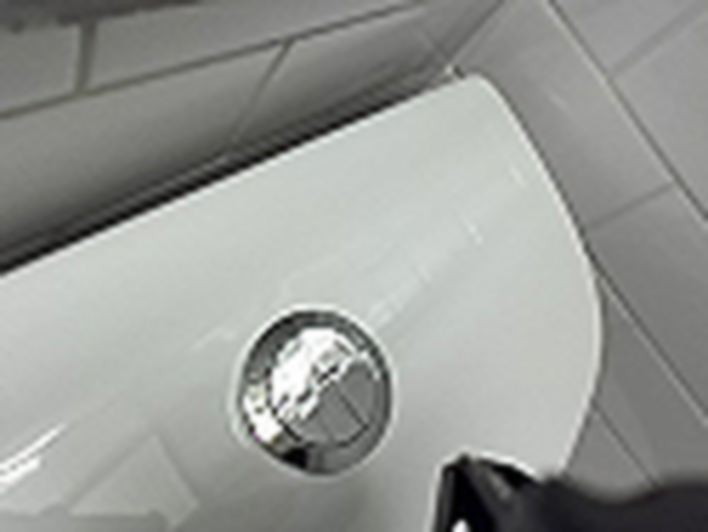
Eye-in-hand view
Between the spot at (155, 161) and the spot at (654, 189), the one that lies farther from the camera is the spot at (654, 189).
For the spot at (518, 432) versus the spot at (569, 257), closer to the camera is the spot at (518, 432).
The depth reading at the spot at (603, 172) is 33.1 cm.
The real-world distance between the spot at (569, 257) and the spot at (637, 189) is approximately 7.5 cm.
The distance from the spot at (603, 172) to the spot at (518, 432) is 19.4 cm.
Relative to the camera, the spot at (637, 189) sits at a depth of 32.2 cm.
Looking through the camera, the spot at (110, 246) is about 19.3 cm away.
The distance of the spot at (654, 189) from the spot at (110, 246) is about 31.0 cm.
